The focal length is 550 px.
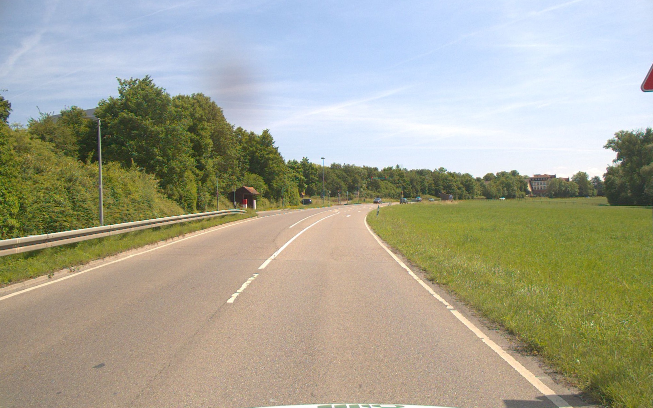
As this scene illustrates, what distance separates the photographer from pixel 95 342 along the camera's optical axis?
594 cm

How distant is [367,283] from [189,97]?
63.4 meters

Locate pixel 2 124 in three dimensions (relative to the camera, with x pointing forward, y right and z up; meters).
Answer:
(18.72, -11.24, 2.46)

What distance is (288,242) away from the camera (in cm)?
1985

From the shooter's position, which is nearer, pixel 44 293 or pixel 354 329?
pixel 354 329

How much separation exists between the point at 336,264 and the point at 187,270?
347 cm

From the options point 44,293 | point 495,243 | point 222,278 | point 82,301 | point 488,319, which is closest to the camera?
point 488,319

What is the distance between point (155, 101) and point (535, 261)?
34033 millimetres

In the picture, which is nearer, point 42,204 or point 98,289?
point 98,289

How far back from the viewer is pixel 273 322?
22.4 ft

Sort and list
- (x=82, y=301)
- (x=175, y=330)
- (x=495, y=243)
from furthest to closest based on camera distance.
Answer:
(x=495, y=243), (x=82, y=301), (x=175, y=330)

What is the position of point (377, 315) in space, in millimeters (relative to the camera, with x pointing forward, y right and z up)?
(7370, 605, -1467)

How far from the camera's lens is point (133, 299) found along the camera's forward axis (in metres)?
8.48

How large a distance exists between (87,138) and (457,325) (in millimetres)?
45596

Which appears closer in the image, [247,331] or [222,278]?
[247,331]

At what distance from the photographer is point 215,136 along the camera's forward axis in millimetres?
68267

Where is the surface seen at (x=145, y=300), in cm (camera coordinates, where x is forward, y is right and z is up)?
(834, -283, -145)

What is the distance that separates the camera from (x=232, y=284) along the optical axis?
10.0 meters

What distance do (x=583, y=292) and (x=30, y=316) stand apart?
25.3 feet

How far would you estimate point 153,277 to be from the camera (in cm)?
1089

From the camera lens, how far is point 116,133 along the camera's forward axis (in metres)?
41.9

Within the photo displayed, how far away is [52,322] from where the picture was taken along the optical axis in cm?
698

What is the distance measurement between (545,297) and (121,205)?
24977mm
